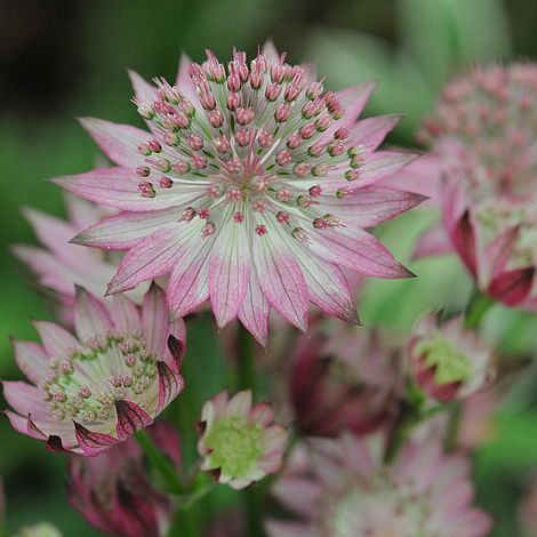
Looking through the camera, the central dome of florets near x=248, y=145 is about 12 centimeters away.
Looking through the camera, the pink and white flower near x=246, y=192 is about 12 centimeters away.
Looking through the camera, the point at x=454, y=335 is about 12 centimeters away.
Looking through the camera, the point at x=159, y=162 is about 12 centimeters away.
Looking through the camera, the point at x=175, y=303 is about 11 centimeters away.
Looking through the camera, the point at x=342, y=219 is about 12 centimeters away.
